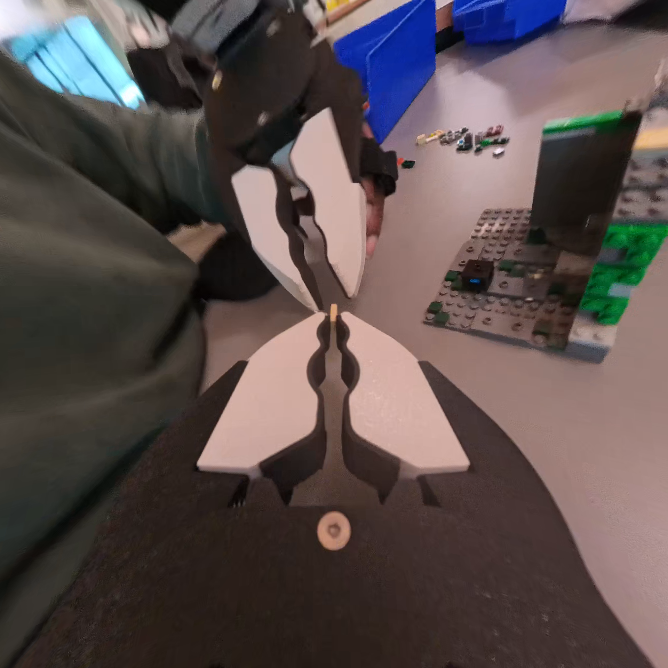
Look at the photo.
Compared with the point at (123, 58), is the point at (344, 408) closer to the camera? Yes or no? yes
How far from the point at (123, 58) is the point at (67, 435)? 745.0 centimeters
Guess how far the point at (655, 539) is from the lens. 10.4 centimeters
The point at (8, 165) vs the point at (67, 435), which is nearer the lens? the point at (67, 435)
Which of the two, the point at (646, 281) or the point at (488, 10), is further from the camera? the point at (488, 10)
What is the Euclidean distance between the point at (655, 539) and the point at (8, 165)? 42.6 centimeters
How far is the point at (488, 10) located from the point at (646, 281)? 54.6 centimeters
